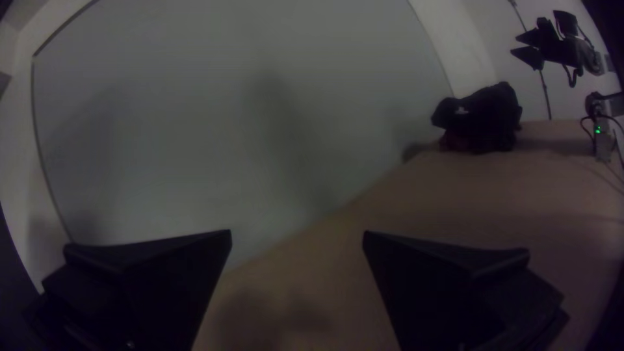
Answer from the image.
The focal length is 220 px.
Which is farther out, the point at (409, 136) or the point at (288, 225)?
point at (409, 136)

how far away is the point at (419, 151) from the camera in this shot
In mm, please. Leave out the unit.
884

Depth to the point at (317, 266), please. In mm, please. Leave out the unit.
423

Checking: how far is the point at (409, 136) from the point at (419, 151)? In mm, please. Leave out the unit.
89

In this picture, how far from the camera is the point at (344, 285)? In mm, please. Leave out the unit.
336

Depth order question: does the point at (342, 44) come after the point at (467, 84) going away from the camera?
no

